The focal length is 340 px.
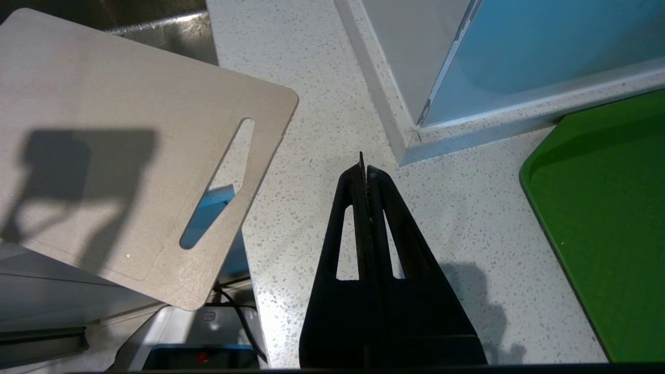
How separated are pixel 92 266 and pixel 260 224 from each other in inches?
6.06

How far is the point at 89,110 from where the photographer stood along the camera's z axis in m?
0.35

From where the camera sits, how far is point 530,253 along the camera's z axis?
335 mm

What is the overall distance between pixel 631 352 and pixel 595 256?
0.286ft

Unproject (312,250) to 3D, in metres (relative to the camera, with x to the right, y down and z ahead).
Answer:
(-0.021, 0.061, 0.322)

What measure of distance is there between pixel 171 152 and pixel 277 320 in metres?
0.20

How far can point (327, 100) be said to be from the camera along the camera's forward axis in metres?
0.39

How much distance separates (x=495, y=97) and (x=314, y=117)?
191mm

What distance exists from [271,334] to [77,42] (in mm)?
392

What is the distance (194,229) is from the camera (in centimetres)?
32.7

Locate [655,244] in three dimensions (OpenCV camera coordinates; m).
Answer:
(0.333, 0.060, 0.338)

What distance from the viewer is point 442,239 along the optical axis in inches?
13.09

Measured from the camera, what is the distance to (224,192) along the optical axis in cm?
33.8

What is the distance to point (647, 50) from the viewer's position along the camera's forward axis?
1.124 feet

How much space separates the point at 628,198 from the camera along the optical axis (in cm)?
36.2

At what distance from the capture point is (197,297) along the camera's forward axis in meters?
0.30

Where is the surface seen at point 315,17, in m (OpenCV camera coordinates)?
(-0.025, -0.228, 0.444)

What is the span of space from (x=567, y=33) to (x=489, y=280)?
23.0 centimetres
